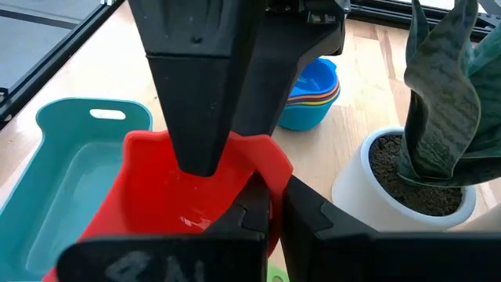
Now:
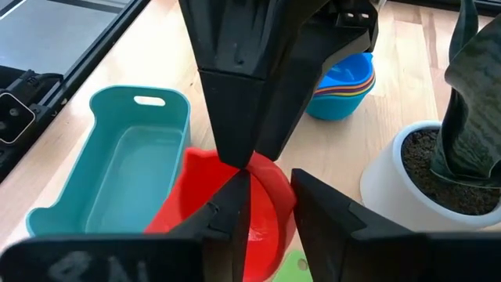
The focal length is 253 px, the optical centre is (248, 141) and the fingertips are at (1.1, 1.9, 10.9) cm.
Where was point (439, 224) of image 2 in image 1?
[409, 226]
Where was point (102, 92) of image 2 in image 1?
[51, 104]
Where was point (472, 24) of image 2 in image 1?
[423, 30]
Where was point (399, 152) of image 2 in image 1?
[367, 157]
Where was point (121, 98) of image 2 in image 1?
[75, 111]
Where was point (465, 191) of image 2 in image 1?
[430, 193]
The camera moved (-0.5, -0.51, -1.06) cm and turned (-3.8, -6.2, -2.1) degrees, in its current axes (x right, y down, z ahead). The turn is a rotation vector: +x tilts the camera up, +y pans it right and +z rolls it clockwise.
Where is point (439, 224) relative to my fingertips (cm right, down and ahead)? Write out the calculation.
In image 1: (409, 226)
Lens distortion: small
Corrected for the turn = (409, 226) rotated by (3.8, 6.2, 2.1) degrees = (443, 220)
Parallax in x = 443 − 439 = 4 px, too small to triangulate
Estimated depth ≈ 19.8 cm
Right of the camera ≈ 15.2 cm
Down from the camera ≈ 6.6 cm
Offset = (right, down, depth) − fingertips = (15.2, 6.6, 19.8) − (1.1, 1.9, 10.9) = (14.1, 4.7, 8.9) cm
Would closing now pinch that exact spot? no
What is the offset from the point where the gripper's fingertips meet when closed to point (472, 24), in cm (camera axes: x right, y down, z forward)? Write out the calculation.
In image 1: (423, 30)
Lens distortion: small
Corrected for the turn = (423, 30) rotated by (3.8, 6.2, 2.1) degrees = (479, 6)
Parallax in y = 6 − 24 = -18 px
Pixels from centre = 6 − 141 = -135 px
Depth = (focal length × move down − pixels from centre × move ahead) ÷ parallax = (253 × (-0.51) − (-135) × (-1.06)) ÷ (-18) = (-129.03 − 143.1) ÷ (-18) = -272.13 ÷ (-18) = 15.1 cm
Right of the camera ≈ 13.6 cm
Down from the camera ≈ -7.0 cm
Offset = (right, down, depth) − fingertips = (13.6, -7.0, 15.1) − (1.1, 1.9, 10.9) = (12.5, -8.9, 4.2) cm
Would closing now pinch that exact spot? no
